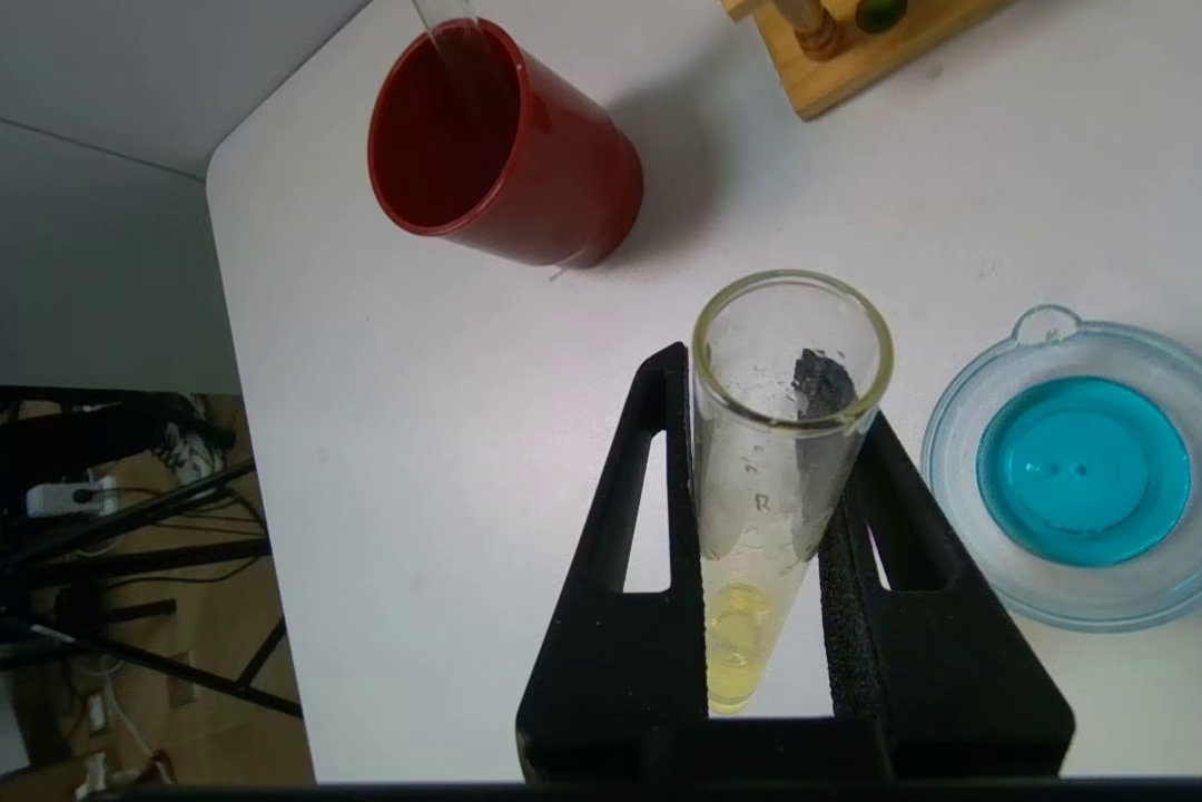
Quick check: the dark red cup wider than 50mm?
=> Yes
how big is the dark red cup lengthwise
Reply in plain English.
=> 112mm.
Please report the distance between the lens and the dark red cup. Reply in plain English.
=> Its depth is about 252mm.
